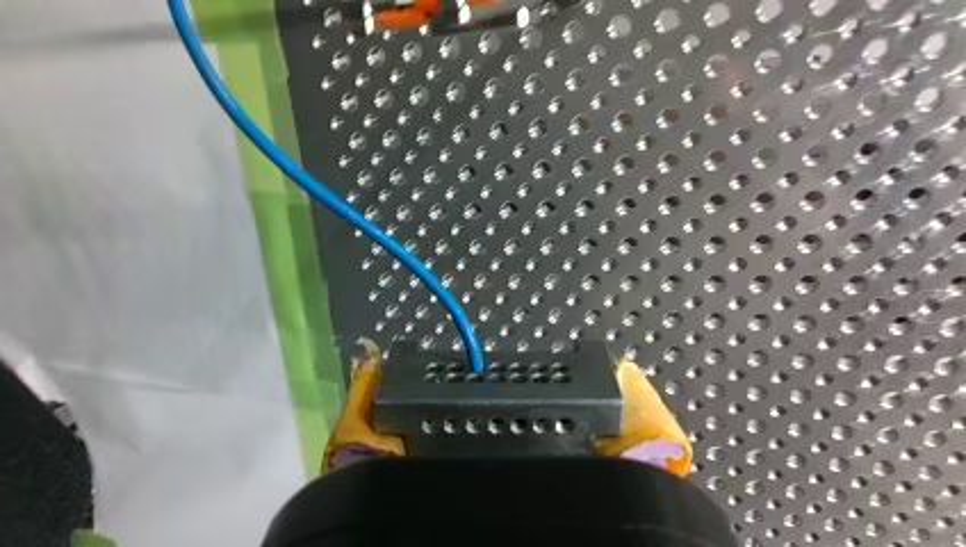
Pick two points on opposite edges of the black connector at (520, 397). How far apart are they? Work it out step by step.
Actual size ≈ 4.0 cm
Edge pixels: (377, 397), (620, 397)
Apparent size = 620 - 377 = 243 px
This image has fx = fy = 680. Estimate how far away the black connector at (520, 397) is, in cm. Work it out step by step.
Depth = focal length × actual size / apparent size = 680 × 4.0 / 243 = 11.2 cm
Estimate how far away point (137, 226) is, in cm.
45.8
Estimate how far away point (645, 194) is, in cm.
32.6
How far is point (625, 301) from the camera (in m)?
0.353
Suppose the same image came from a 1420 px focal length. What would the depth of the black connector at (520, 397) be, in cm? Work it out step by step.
Depth = focal length × actual size / apparent size = 1420 × 4.0 / 243 = 23.4 cm
